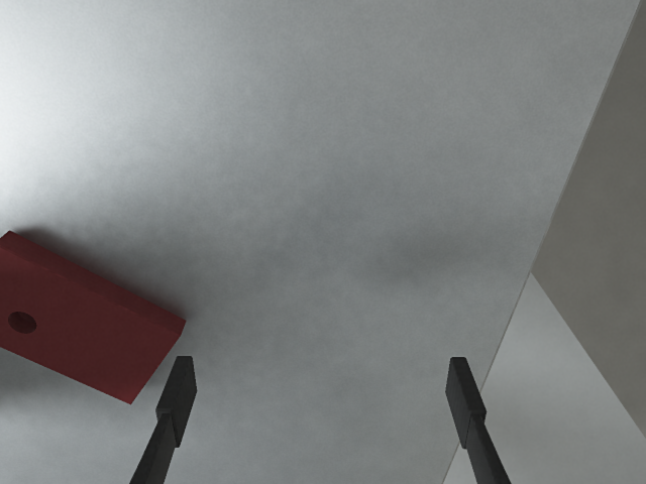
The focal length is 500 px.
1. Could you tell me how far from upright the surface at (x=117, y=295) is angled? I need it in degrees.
~0 deg.
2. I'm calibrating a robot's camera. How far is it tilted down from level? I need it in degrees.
~61 deg.
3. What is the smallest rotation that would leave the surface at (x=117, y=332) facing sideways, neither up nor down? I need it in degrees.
~90 deg.
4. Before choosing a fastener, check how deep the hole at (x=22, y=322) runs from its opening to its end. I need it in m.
~0.007 meters.
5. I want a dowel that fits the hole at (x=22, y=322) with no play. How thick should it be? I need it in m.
~0.010 meters.
